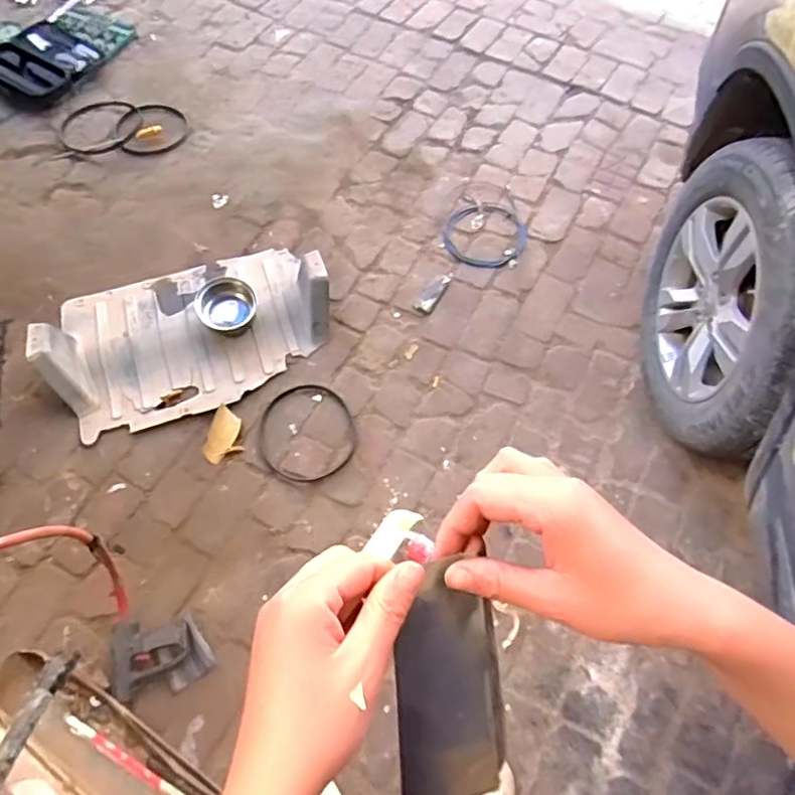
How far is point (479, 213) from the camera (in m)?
1.903
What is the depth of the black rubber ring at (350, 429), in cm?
160.3
